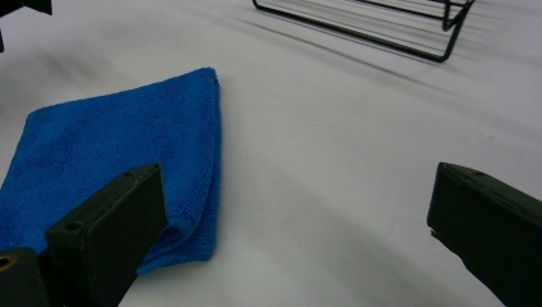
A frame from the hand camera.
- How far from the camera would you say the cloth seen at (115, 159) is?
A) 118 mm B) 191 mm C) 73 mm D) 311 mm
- B)
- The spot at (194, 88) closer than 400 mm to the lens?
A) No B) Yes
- B)
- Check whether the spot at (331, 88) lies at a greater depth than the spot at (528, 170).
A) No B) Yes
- B)
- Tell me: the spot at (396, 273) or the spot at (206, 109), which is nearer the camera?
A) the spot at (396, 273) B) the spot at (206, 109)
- A)
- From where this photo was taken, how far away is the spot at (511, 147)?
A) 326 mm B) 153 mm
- B)
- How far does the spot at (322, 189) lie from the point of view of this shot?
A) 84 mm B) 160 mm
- B)
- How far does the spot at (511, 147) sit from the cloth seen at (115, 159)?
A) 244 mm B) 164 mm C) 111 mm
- A)
